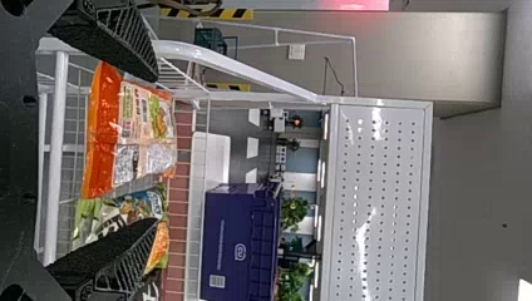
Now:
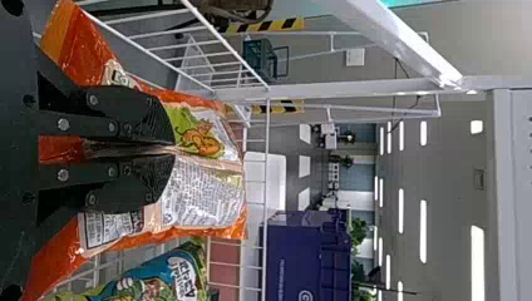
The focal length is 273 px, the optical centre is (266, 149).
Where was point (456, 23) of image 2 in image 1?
[378, 31]
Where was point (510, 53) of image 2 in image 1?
[414, 61]
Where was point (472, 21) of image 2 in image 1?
[390, 32]
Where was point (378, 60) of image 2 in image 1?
[315, 57]
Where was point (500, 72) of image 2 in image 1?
[406, 76]
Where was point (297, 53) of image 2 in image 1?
[245, 43]
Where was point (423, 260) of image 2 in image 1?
hidden
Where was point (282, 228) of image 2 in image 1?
[222, 195]
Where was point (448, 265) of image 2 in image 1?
hidden
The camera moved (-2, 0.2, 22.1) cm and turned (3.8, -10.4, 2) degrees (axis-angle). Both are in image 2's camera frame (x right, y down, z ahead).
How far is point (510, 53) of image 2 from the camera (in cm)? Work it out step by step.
Same point in image 1: (414, 61)
Lens distortion: small
Corrected for the turn = (414, 61) rotated by (-3.8, 10.4, -2) degrees = (478, 64)
Shift in x = 478 - 510 = -32 px
Pixels from centre = 478 - 266 = 212 px
Depth = (focal length × move right - pixels from centre × move ahead) / shift = (273 × (-2) - 212 × 22.1) / (-32) = (-546 - 4685.2) / (-32) = -5231.2 / (-32) = 163.5 cm
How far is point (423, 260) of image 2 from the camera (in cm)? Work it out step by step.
Same point in image 1: hidden, so can't triangulate
Estimated depth ≈ 547.5 cm
